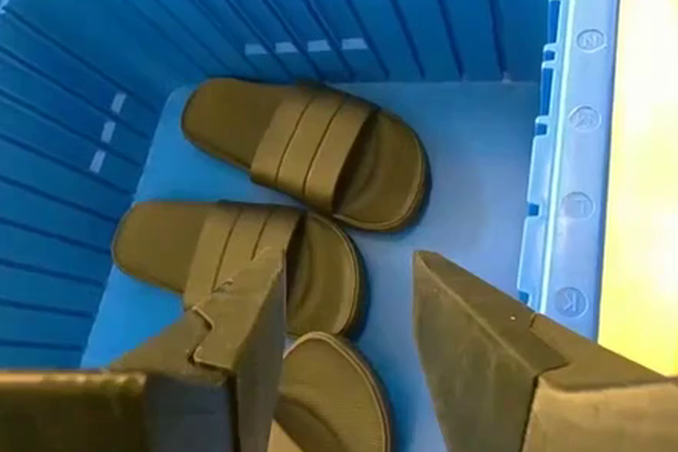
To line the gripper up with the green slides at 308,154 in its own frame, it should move 1.4 centimeters to the left and 5.5 centimeters down.
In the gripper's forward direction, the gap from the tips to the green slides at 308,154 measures 28.5 centimeters.
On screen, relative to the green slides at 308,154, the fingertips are lower.
